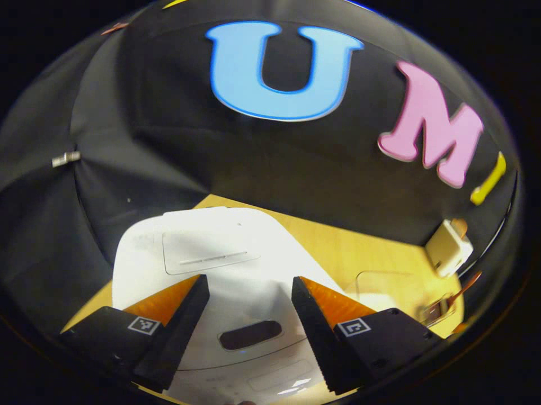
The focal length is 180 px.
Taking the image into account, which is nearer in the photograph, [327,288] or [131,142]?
[327,288]

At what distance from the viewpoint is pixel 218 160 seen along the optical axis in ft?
1.564

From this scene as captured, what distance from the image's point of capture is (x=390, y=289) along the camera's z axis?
13.77 inches

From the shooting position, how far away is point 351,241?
552mm

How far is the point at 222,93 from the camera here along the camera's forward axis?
12.95 inches

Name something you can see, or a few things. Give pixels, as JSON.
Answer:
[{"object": "dark oval button", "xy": [250, 334]}]

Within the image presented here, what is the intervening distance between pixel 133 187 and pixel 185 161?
237 millimetres

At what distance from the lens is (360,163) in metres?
0.391

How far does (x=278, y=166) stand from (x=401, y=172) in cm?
33.2

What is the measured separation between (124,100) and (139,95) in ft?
0.218

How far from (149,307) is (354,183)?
1.593 feet

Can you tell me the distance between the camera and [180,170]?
0.525m

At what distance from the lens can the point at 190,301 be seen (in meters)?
0.098

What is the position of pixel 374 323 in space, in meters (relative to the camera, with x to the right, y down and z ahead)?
(0.057, 0.070, 0.062)

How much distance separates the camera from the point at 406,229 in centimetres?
49.6

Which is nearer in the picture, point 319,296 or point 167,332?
point 167,332

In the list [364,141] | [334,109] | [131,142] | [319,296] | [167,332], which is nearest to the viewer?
[167,332]

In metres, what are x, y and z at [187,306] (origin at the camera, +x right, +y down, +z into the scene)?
(-0.052, 0.078, 0.091)
